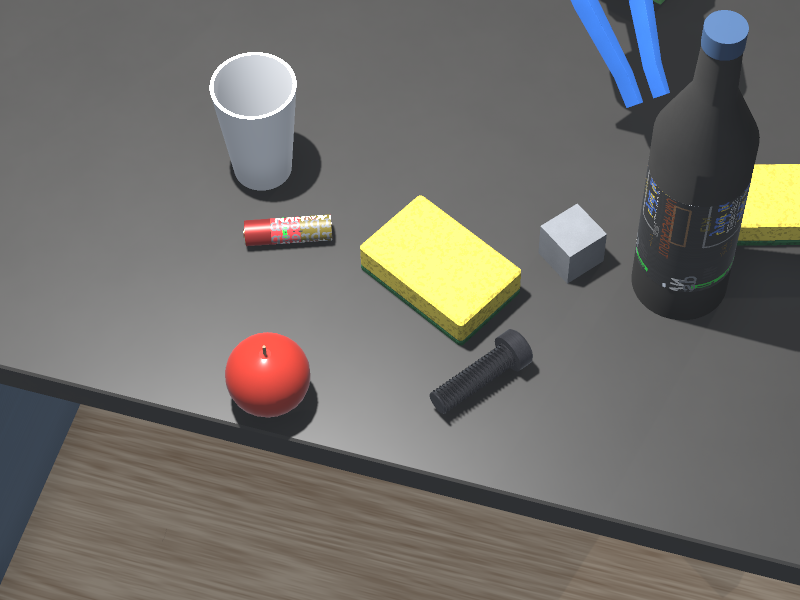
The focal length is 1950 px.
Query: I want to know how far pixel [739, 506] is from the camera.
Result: About 1.44 m.
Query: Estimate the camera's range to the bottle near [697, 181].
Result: About 1.38 m.
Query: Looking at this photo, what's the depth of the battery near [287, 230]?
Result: About 1.56 m.
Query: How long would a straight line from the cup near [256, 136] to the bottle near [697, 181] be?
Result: About 0.36 m.
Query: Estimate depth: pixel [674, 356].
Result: About 1.51 m.
